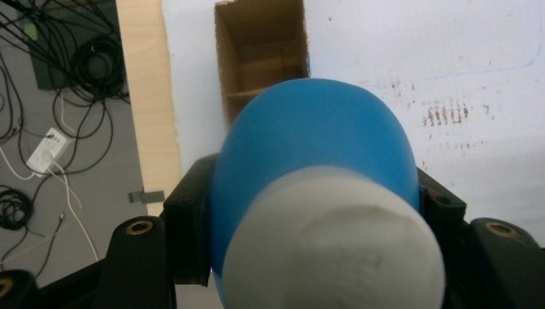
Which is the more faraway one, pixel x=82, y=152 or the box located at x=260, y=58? It's pixel x=82, y=152.
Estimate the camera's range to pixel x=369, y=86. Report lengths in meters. 0.459 m or so.
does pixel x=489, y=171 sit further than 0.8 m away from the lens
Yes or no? No.
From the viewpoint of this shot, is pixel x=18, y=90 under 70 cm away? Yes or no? No.
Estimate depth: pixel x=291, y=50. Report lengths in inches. The depth is 18.0 in.
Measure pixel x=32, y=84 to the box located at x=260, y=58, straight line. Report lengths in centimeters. That's roughly 122.6 cm.
